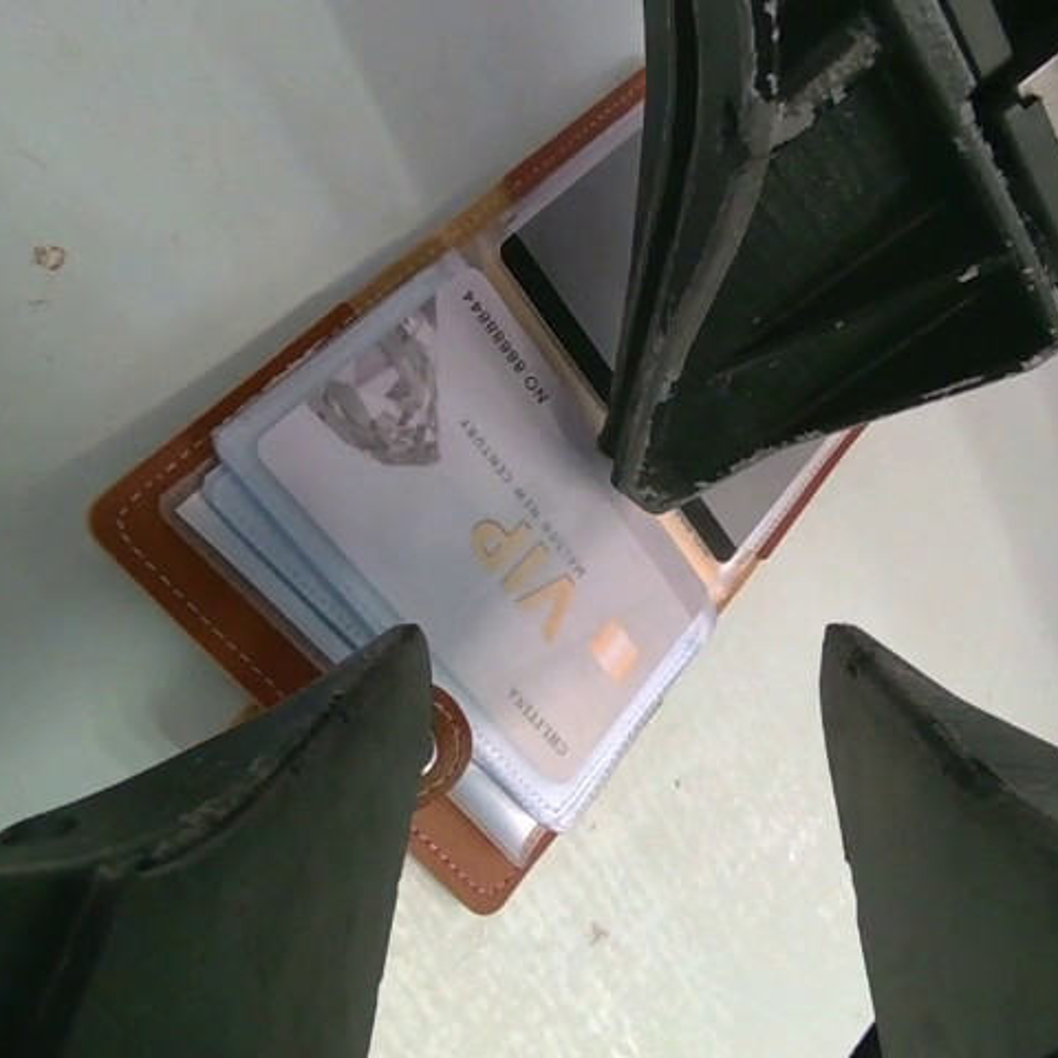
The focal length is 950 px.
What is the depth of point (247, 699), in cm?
15.9
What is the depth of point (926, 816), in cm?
9.5
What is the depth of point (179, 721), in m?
0.15
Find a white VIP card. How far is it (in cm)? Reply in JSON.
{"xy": [430, 457], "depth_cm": 16.7}
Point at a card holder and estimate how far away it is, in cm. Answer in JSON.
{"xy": [170, 527], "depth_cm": 14.4}
